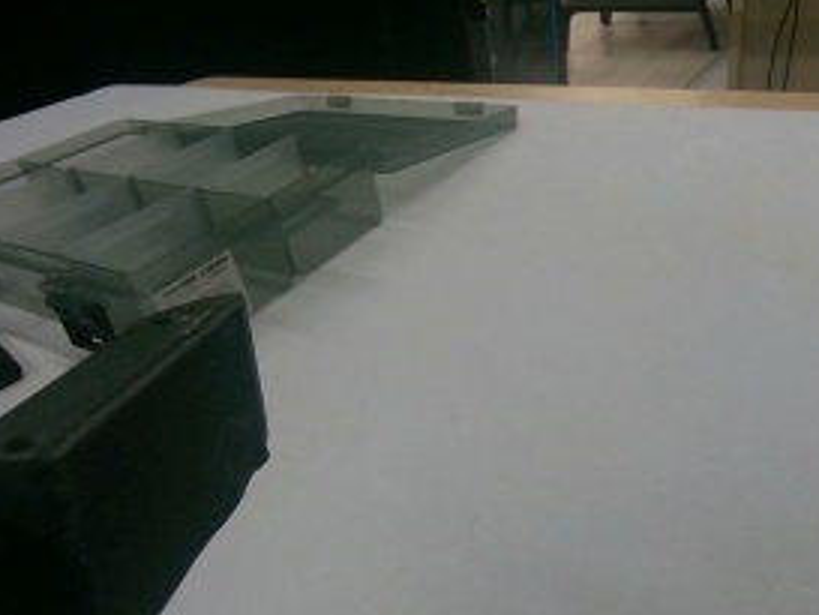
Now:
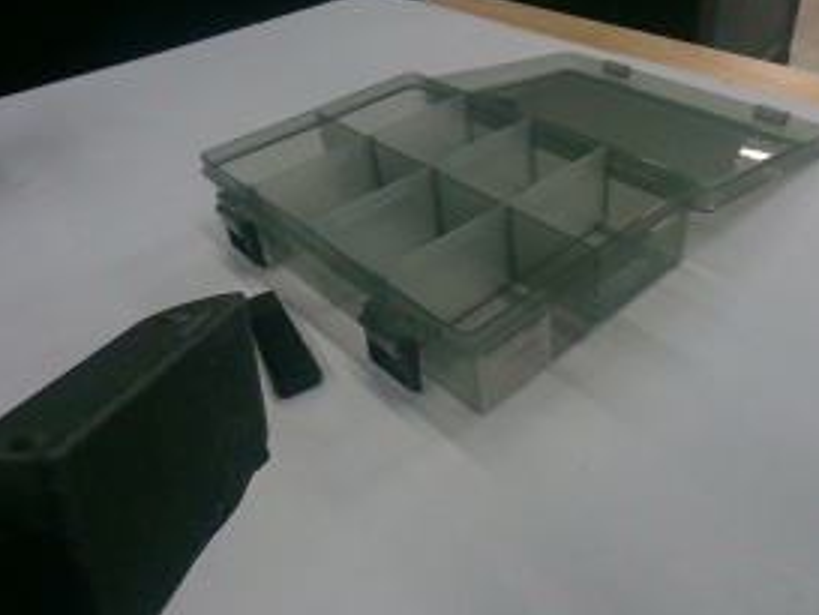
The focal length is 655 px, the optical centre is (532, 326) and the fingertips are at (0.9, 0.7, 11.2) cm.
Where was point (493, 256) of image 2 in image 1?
[192, 231]
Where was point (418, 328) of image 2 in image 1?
[99, 289]
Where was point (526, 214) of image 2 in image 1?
[212, 190]
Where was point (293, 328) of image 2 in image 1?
out of view
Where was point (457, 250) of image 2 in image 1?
[151, 229]
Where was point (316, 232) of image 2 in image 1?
out of view
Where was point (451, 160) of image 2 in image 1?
[152, 171]
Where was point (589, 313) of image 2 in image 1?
[288, 268]
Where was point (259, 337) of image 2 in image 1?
out of view
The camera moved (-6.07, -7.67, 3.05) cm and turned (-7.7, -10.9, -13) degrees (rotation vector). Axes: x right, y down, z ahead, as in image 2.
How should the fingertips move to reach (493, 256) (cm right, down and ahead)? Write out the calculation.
Match in image 1: (192, 231)
Lens distortion: small
With the camera's turn undone = (192, 231) rotated by (7.7, 10.9, 13) degrees = (366, 91)
Parallax in y = 91 - 256 = -165 px
Pixels from centre = 91 - 326 = -235 px
Depth = (focal length * move down - pixels from centre * move ahead) / parallax = (655 * (-7.67) - (-235) * 3.05) / (-165) = (-5023.85 - (-716.75)) / (-165) = -4307.1 / (-165) = 26.1 cm
Right of the camera = (x - centre x) * depth / focal length = (493 - 532) * 26.1 / 655 = -1.6 cm
Down from the camera = (y - centre y) * depth / focal length = (256 - 326) * 26.1 / 655 = -2.8 cm
Offset = (right, down, depth) - fingertips = (-1.6, -2.8, 26.1) - (0.9, 0.7, 11.2) = (-2.5, -3.5, 14.9) cm
Between the fingers? no
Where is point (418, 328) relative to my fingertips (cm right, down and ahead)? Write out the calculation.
Match in image 1: (99, 289)
Lens distortion: small
With the camera's turn undone = (99, 289) rotated by (7.7, 10.9, 13) degrees = (278, 131)
Parallax in y = 131 - 328 = -197 px
Pixels from centre = 131 - 326 = -195 px
Depth = (focal length * move down - pixels from centre * move ahead) / parallax = (655 * (-7.67) - (-195) * 3.05) / (-197) = (-5023.85 - (-594.75)) / (-197) = -4429.1 / (-197) = 22.5 cm
Right of the camera = (x - centre x) * depth / focal length = (418 - 532) * 22.5 / 655 = -3.9 cm
Down from the camera = (y - centre y) * depth / focal length = (328 - 326) * 22.5 / 655 = 0.1 cm
Offset = (right, down, depth) - fingertips = (-3.9, 0.1, 22.5) - (0.9, 0.7, 11.2) = (-4.8, -0.6, 11.3) cm
Between the fingers? no
